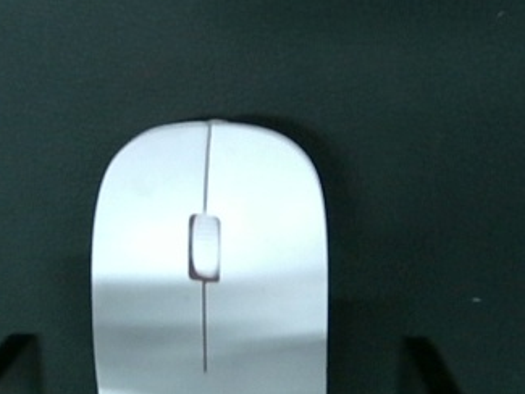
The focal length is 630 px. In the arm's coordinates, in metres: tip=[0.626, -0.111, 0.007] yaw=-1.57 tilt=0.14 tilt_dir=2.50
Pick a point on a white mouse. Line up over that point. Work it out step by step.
White mouse: at (207, 307)
Going straight down, the gripper lands at: (219, 372)
Gap right in the image ≈ 0.000 m
Gap up in the image ≈ 0.027 m
Image right, in the arm's axes = (cos(yaw), sin(yaw)) = (cos(-1.57), sin(-1.57)) = (0.001, -1.000)
Image up, in the arm's axes = (-sin(yaw), cos(yaw)) = (1.000, 0.001)
Move = gap right × image right + gap up × image up = 0.000 × (0.001, -1.000) + 0.027 × (1.000, 0.001) = (0.027, 0.000) m
Goal = tip + move = (0.626, -0.111) + (0.027, 0.000) = (0.653, -0.111) m
Distance to move = √(0.027² + 0.000²) = 0.027 m
Lined up already (within 0.02 m)? 0.027 ≥ 0.02, so no
